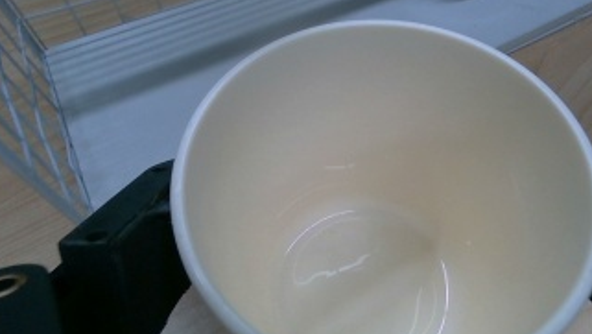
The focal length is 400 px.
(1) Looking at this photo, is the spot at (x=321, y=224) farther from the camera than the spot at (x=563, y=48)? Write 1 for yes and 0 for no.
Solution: 0
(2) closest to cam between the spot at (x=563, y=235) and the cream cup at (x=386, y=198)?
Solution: the spot at (x=563, y=235)
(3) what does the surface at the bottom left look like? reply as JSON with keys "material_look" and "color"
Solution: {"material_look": "wood grain", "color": "light brown"}
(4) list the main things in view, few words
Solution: cream cup, black gripper finger, white wire rack, grey-white panel, wood-look surface
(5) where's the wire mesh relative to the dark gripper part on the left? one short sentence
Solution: The wire mesh is above the dark gripper part, at the upper left of the view.
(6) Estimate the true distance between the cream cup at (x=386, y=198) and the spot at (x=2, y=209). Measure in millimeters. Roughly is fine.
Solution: 199 mm
